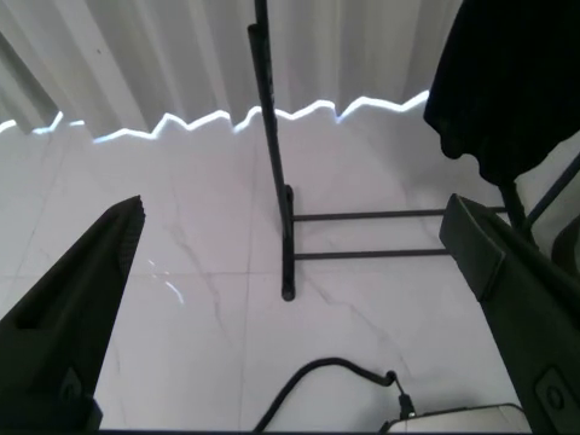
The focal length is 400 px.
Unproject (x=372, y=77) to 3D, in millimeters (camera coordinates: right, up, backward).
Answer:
(300, 512, -1458)

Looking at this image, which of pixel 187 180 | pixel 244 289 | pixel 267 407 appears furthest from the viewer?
pixel 187 180

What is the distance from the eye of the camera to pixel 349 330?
3.724 ft

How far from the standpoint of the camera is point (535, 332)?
5.93 inches

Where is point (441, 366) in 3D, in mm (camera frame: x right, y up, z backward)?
(405, -402, -1076)

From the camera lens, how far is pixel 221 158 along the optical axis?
1461mm

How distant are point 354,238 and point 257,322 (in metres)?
0.409

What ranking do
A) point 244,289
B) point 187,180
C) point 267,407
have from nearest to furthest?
point 267,407, point 244,289, point 187,180

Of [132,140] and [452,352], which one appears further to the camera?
[132,140]

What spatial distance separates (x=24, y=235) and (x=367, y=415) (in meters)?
1.275

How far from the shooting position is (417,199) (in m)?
1.356

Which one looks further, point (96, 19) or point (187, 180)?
point (187, 180)

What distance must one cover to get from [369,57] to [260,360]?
1.065 metres

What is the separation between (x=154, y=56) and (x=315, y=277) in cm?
92.6

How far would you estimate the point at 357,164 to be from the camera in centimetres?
143.2

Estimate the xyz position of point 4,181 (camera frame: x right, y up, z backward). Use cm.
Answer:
(-112.2, 14.1, -144.4)

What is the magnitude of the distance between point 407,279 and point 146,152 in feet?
3.442

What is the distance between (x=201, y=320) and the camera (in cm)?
116.3

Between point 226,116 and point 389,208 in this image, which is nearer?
point 389,208

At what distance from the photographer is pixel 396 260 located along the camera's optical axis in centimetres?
124.4

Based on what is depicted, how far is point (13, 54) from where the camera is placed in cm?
134.6

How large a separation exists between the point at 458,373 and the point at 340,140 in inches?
33.77

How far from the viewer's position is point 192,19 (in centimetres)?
121.0
